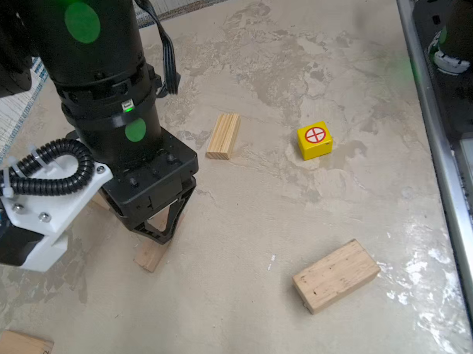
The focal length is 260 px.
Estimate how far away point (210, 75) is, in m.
0.419
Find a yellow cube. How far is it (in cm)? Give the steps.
Position in the image: (315, 139)
Opposite edges: (309, 125), (320, 155)
Apparent size = √((320 − 309)² + (155 − 125)²) = 32 px
Physical size ≈ 3.3 cm
Distance = focal length × physical size ÷ apparent size = 260 × 3.3 ÷ 32 = 26.8 cm
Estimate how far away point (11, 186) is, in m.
0.152
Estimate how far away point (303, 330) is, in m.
0.227
